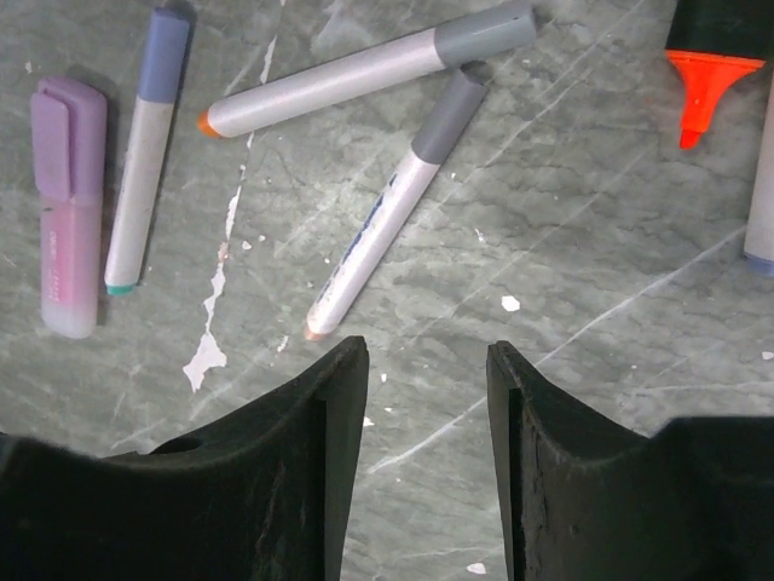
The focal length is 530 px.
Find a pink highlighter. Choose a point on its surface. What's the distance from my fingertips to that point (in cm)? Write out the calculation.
Where the fingertips would meet: at (426, 354), depth: about 14.9 cm
Pink highlighter: at (69, 103), depth: about 19.0 cm
Ahead = object depth - fingertip depth = 19.0 - 14.9 = 4.1 cm
Right of the fingertips: about -13.3 cm
Down from the fingertips: about -8.6 cm
Total distance = sqrt(ahead^2 + right^2 + down^2) = sqrt(4.1^2 + (-13.3)^2 + (-8.6)^2) = 16.4 cm
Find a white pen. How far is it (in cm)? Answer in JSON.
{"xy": [457, 105], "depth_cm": 17.3}
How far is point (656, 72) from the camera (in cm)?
16.2
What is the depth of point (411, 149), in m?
0.181
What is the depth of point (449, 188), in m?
0.191
